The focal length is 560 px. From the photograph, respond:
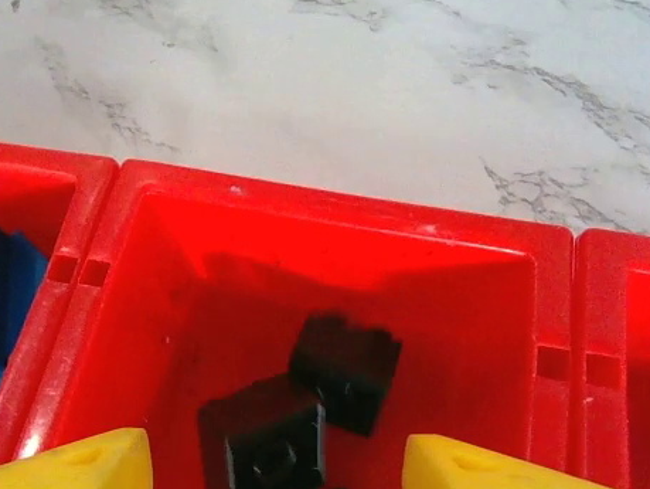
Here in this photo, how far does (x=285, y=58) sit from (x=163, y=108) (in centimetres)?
6.2

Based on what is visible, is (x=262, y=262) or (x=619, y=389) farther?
(x=262, y=262)

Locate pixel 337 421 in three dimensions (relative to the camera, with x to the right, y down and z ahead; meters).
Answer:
(0.004, 0.058, 0.183)

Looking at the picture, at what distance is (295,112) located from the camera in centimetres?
25.1

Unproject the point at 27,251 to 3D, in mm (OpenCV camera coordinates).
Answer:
(-106, 3, 189)

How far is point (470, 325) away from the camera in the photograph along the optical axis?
17.0 centimetres

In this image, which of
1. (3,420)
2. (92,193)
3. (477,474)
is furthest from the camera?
(92,193)

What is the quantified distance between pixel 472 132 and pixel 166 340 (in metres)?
0.153

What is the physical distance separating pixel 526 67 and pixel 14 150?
0.213 metres

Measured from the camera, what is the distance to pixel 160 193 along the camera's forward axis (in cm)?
14.6

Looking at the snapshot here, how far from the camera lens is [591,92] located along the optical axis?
0.251 m

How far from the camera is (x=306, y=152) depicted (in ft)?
0.795

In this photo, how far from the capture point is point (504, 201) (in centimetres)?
23.1

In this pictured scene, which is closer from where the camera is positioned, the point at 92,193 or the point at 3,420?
the point at 3,420

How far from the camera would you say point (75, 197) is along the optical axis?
0.147 meters

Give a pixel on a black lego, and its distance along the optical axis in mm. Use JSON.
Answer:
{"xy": [264, 447], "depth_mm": 153}

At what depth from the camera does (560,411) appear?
0.123 m
